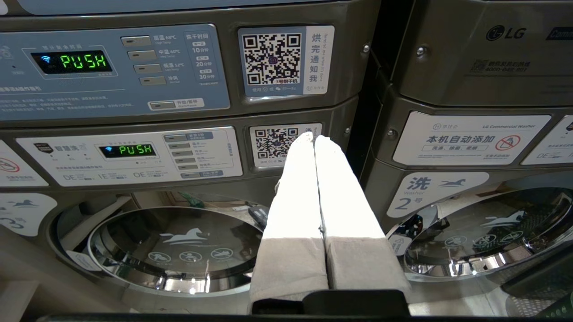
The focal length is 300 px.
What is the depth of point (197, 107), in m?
0.359
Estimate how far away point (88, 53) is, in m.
0.297
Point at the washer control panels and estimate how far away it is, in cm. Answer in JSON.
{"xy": [125, 152], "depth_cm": 41.4}
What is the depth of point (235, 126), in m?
0.395
